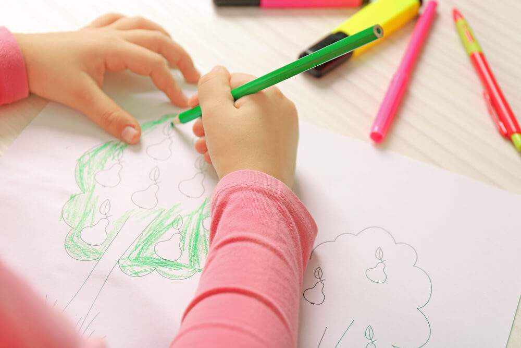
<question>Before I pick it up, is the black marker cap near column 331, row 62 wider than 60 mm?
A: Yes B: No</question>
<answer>B: No</answer>
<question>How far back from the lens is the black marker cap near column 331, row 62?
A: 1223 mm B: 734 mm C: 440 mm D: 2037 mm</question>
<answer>C: 440 mm</answer>
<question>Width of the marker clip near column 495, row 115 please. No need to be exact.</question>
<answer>5 mm</answer>
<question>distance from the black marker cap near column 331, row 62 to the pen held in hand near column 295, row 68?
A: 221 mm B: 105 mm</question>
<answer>B: 105 mm</answer>
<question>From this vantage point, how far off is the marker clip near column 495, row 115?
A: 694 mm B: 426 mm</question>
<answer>B: 426 mm</answer>
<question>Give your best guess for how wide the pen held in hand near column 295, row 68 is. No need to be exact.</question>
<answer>7 mm</answer>
